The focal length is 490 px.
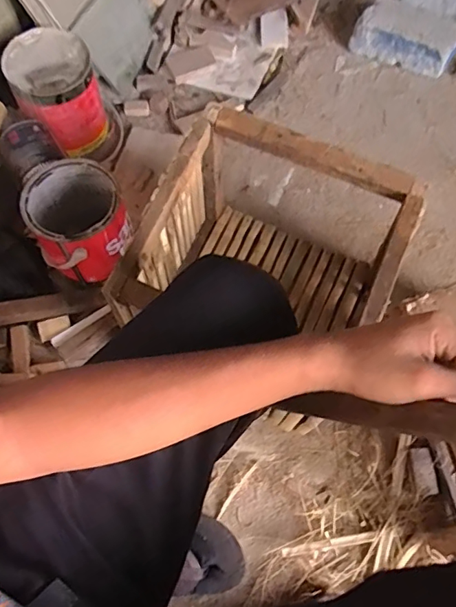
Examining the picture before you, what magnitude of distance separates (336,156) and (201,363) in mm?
418

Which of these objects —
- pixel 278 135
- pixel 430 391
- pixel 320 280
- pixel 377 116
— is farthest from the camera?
pixel 377 116

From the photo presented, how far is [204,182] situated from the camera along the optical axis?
0.801m

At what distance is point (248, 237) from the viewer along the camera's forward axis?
0.878 meters

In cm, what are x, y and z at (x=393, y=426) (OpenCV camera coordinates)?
(12.6, 9.5, 36.3)

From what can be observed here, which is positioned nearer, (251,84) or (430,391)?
(430,391)

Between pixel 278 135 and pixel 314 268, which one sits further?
pixel 314 268

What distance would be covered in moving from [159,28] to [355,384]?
1.050 meters

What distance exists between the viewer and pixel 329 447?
752mm

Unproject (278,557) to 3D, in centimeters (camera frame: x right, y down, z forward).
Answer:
(7.7, 38.8, 69.9)

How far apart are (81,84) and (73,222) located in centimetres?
23.9

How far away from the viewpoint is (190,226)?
823 mm

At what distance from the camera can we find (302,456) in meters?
0.756

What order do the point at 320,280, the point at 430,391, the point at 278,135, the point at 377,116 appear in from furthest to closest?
the point at 377,116, the point at 320,280, the point at 278,135, the point at 430,391

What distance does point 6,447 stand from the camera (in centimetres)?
32.2

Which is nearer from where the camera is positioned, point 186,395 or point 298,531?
point 186,395

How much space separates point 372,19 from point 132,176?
60.7cm

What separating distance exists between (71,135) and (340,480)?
31.32 inches

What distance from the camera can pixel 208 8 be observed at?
1187mm

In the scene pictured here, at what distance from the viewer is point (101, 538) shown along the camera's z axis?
1.307 feet

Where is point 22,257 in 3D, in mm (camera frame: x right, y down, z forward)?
(-363, -77, 878)

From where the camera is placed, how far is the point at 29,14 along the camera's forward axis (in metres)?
0.976

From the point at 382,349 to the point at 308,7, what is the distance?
3.569 ft
